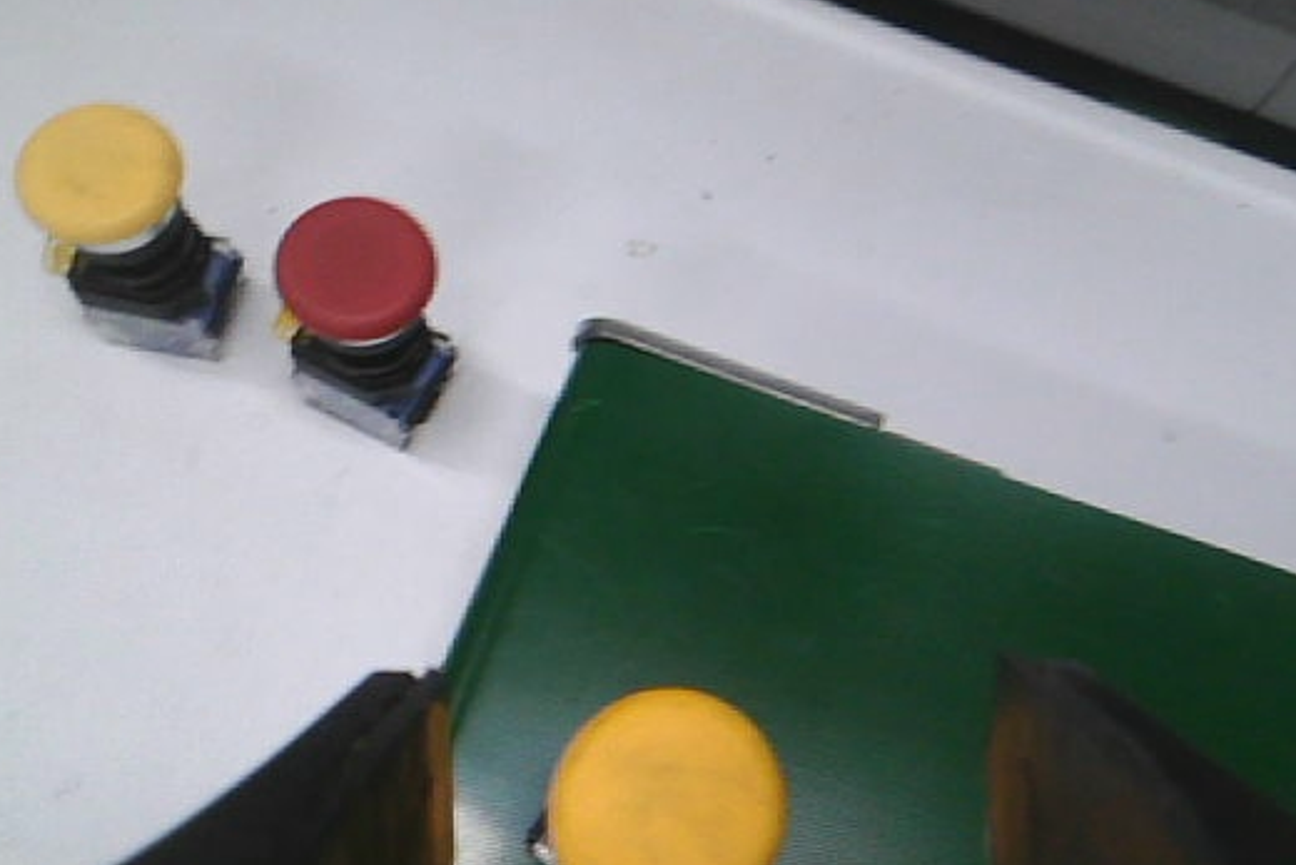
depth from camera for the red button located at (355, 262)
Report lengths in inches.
11.7 in
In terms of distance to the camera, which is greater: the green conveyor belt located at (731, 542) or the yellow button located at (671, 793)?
the green conveyor belt
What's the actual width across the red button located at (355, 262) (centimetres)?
3.7 cm
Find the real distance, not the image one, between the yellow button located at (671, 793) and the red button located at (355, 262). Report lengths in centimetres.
16.0 cm
